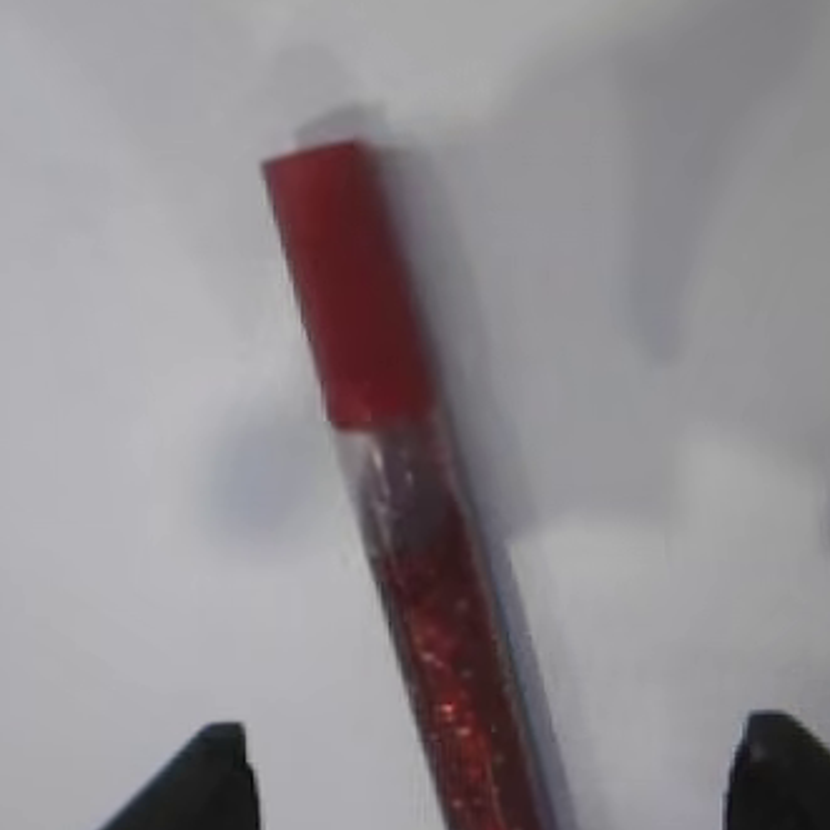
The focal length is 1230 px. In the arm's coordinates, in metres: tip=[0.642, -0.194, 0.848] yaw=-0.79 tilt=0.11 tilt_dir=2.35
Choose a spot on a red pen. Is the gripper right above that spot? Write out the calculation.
Red pen: pixel (344, 254)
Where the gripper would land: (515, 537)
Error right in the image ≈ -0.019 m
Error up in the image ≈ 0.039 m
Image right, in the arm's axes = (cos(yaw), sin(yaw)) = (cos(-0.79), sin(-0.79)) = (0.704, -0.710)
Image up, in the arm's axes = (-sin(yaw), cos(yaw)) = (0.710, 0.704)
Move = error right · image right + error up · image up = -0.019 · (0.704, -0.710) + 0.039 · (0.710, 0.704) = (0.014, 0.041) m
New position = tip + move = (0.642, -0.194) + (0.014, 0.041) = (0.656, -0.153) m
Length of the move = √(0.014² + 0.041²) = 0.043 m
Lined up (within 0.02 m)? 0.043 ≥ 0.02, so no
